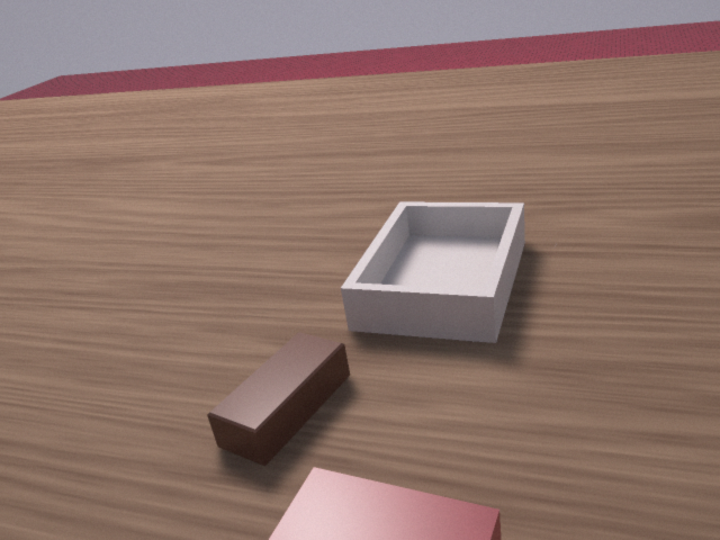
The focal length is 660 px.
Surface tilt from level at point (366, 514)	0 degrees
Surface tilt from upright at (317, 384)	0 degrees
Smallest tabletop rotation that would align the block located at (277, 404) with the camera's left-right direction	57 degrees
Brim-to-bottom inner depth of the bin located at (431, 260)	16 millimeters
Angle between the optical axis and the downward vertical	62 degrees
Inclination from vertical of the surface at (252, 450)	0 degrees
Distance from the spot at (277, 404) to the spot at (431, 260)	116 millimeters
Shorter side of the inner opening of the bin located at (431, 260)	50 millimeters
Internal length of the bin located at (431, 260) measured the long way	71 millimeters
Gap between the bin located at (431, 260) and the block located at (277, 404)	24 millimeters
